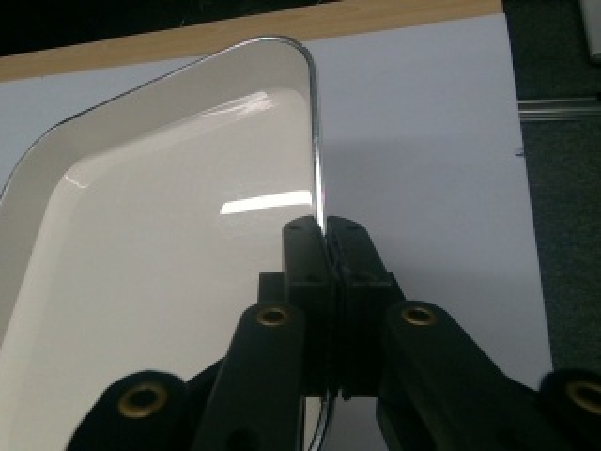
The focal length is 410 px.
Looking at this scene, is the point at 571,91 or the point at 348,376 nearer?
the point at 348,376

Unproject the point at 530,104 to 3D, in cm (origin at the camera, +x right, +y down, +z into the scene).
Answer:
(63.3, -33.4, 114.4)

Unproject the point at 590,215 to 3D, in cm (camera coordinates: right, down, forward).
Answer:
(63.0, -2.3, 90.7)

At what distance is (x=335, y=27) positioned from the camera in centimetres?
34.7

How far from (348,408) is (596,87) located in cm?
133.1

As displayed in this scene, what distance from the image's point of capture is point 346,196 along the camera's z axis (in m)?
0.204

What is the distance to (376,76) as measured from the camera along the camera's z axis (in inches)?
10.16

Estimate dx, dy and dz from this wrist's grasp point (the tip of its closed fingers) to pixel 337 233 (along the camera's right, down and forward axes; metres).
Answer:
(0.004, -0.004, -0.013)

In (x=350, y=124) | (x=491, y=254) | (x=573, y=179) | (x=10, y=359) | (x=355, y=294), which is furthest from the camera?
(x=573, y=179)

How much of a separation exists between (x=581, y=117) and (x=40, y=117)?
121.6 cm

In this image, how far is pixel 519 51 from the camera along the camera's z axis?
1288 millimetres

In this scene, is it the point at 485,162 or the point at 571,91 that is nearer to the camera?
the point at 485,162

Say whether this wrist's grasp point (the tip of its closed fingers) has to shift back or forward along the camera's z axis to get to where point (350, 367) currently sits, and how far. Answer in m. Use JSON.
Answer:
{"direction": "back", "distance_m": 0.033}

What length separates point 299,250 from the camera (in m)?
0.090

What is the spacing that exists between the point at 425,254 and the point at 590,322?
0.794 m

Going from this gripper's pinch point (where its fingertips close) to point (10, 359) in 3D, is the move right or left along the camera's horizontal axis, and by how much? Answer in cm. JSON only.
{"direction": "left", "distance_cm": 14.2}

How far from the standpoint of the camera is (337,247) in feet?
0.307

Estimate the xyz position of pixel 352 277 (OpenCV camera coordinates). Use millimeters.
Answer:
(10, 10, 80)

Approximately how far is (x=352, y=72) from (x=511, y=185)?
0.131 meters

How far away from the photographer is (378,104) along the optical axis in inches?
9.49

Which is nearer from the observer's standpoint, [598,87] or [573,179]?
[573,179]

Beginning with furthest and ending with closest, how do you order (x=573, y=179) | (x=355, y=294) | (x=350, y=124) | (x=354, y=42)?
(x=573, y=179) → (x=354, y=42) → (x=350, y=124) → (x=355, y=294)

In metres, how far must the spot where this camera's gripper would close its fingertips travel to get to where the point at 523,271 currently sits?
0.094

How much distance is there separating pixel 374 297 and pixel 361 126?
0.562ft

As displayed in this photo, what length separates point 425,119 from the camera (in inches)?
8.82

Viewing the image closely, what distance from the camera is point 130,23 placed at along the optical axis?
1516 mm

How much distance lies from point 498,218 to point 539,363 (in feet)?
0.202
